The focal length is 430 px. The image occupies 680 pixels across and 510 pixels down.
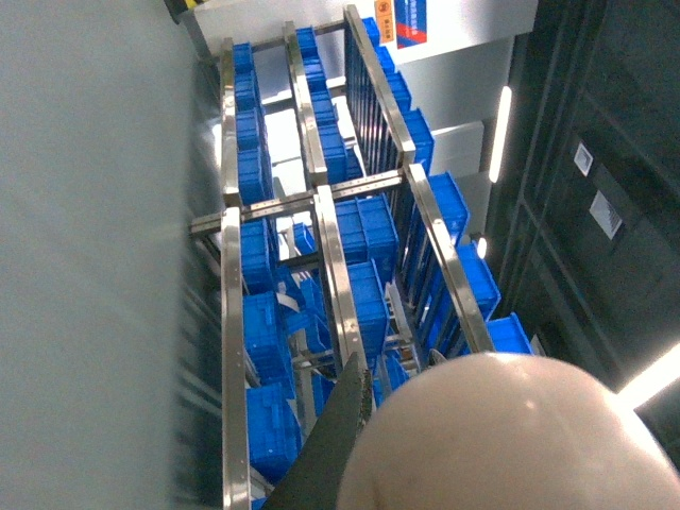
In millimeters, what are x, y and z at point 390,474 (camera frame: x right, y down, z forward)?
(7, 38, 76)

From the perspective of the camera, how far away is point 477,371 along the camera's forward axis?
8.6 cm

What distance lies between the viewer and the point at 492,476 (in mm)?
69

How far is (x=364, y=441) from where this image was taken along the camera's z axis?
8.5 centimetres

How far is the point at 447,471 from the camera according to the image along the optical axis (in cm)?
7.2

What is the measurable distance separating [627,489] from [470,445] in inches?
0.95

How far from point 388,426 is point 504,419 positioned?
0.022 m

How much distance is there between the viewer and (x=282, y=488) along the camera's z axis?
0.244 ft

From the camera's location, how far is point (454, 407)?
0.081 meters

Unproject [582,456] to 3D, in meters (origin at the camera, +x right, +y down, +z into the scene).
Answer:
(0.038, 0.032, 0.069)

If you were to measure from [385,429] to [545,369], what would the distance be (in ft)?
0.111

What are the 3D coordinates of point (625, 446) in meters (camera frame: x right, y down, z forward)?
(0.046, 0.031, 0.070)

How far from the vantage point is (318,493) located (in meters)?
0.071

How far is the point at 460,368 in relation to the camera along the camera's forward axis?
0.088 m

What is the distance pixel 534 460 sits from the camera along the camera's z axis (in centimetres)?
6.9

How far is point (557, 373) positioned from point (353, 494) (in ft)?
0.150

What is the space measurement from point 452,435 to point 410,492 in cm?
1.2
